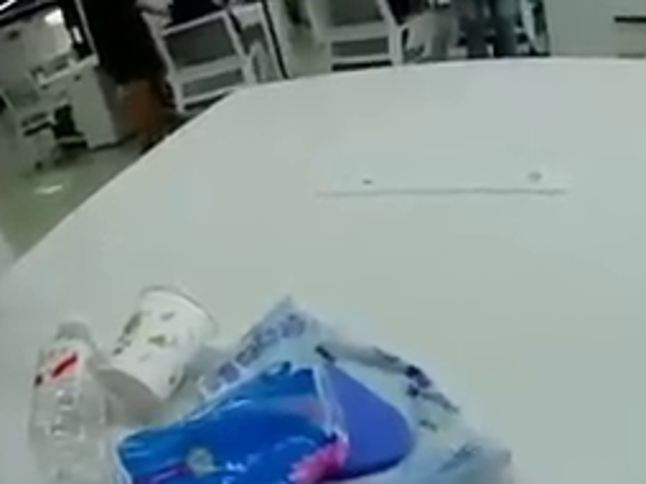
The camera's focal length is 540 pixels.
For a 4 cm opening, is the white paper cup at pixel column 169, row 329 narrow enough? -> no
Give me the longest visible dimension of the white paper cup at pixel column 169, row 329. -> 10 cm
Depth to the blue packet at pixel column 258, row 444, please. -> 31 cm
Depth estimate for the bottle at pixel column 67, row 393, please. -> 37 cm
